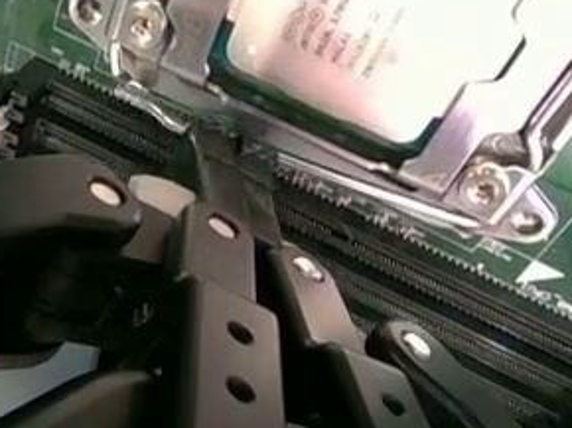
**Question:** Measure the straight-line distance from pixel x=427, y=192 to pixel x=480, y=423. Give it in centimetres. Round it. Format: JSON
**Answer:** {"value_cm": 5}

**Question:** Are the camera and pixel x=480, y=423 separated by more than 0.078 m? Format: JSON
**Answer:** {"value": true}

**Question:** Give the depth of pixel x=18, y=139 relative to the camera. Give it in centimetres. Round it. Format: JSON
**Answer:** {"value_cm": 16}

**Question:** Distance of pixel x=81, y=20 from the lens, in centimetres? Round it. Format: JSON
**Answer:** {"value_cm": 15}

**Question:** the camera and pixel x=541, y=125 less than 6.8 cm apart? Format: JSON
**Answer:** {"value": false}

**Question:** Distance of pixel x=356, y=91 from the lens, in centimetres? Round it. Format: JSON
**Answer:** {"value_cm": 14}

